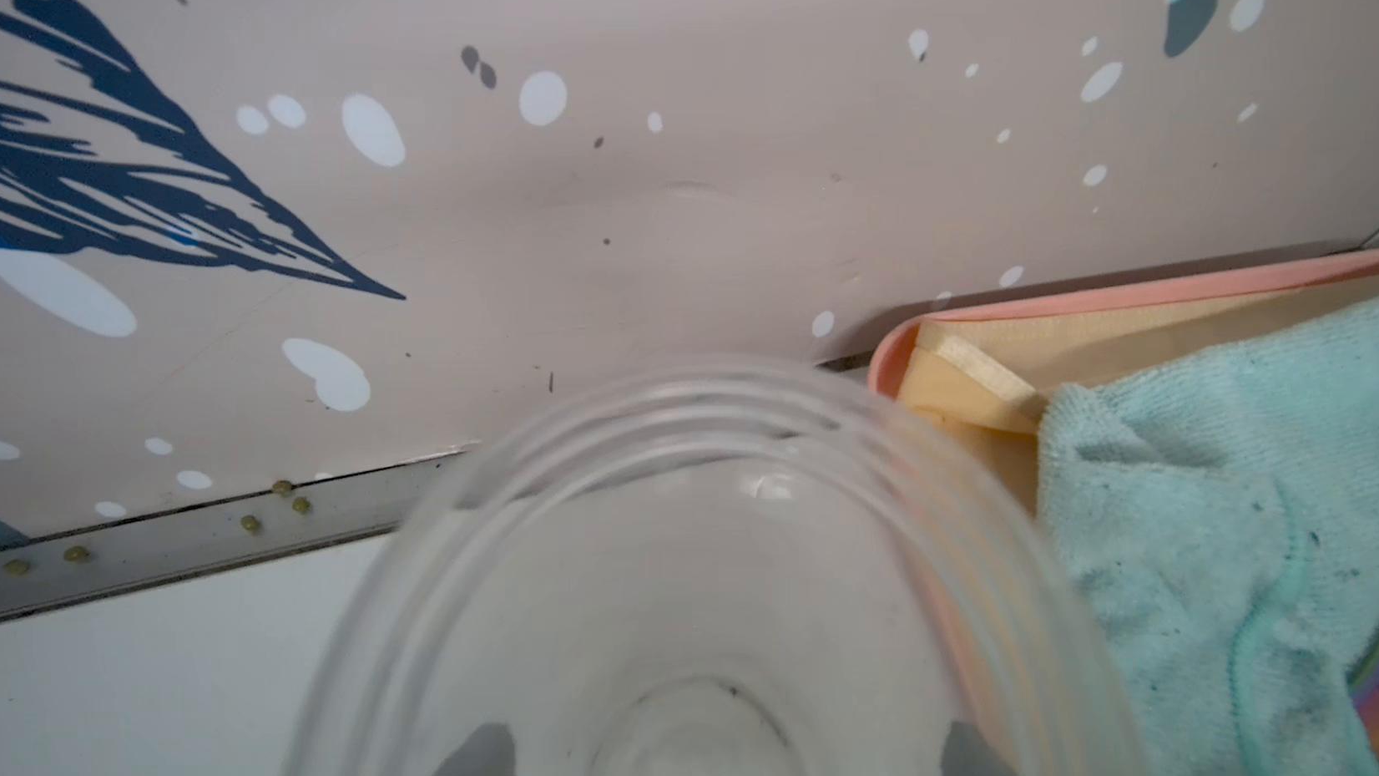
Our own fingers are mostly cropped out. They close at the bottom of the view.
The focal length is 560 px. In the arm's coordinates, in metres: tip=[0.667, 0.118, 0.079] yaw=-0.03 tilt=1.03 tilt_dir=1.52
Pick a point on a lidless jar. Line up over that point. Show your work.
Lidless jar: at (699, 673)
Going straight down, the gripper lands at: (715, 774)
Error right in the image ≈ -0.005 m
Error up in the image ≈ 0.023 m
Image right, in the arm's axes = (cos(yaw), sin(yaw)) = (cos(-0.03), sin(-0.03)) = (1.000, -0.030)
Image up, in the arm's axes = (-sin(yaw), cos(yaw)) = (0.030, 1.000)
Move = error right × image right + error up × image up = -0.005 × (1.000, -0.030) + 0.023 × (0.030, 1.000) = (-0.004, 0.023) m
New position = tip + move = (0.667, 0.118) + (-0.004, 0.023) = (0.663, 0.141) m
Length of the move = √((-0.004)² + 0.023²) = 0.023 m
Lined up before the move (within 0.02 m)? 0.023 ≥ 0.02, so no
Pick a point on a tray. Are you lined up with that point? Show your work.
Tray: at (1154, 295)
Going straight down, the gripper lands at: (715, 774)
Error right in the image ≈ 0.159 m
Error up in the image ≈ 0.145 m
Image right, in the arm's axes = (cos(yaw), sin(yaw)) = (cos(-0.03), sin(-0.03)) = (1.000, -0.030)
Image up, in the arm's axes = (-sin(yaw), cos(yaw)) = (0.030, 1.000)
Move = error right × image right + error up × image up = 0.159 × (1.000, -0.030) + 0.145 × (0.030, 1.000) = (0.163, 0.140) m
New position = tip + move = (0.667, 0.118) + (0.163, 0.140) = (0.830, 0.258) m
Length of the move = √(0.163² + 0.140²) = 0.215 m
Lined up (within 0.02 m)? 0.215 ≥ 0.02, so no
